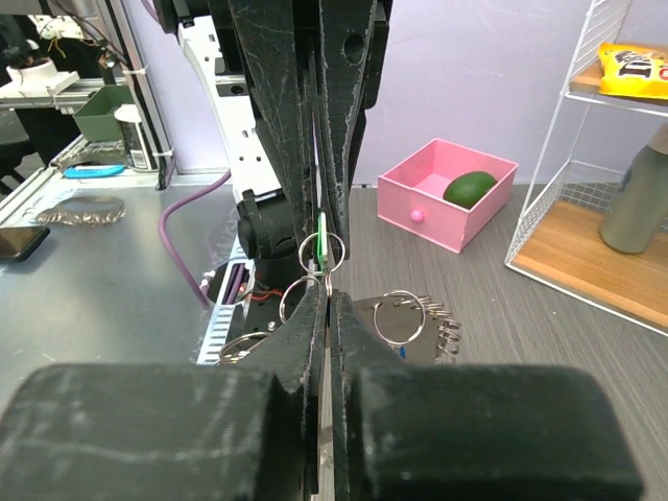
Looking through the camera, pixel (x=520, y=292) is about 528 mm away.
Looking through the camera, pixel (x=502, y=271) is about 558 mm away.
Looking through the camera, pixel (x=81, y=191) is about 759 mm away.
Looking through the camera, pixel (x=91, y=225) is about 676 mm away.
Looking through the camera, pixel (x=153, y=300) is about 542 mm away.
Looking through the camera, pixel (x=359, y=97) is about 150 mm away.
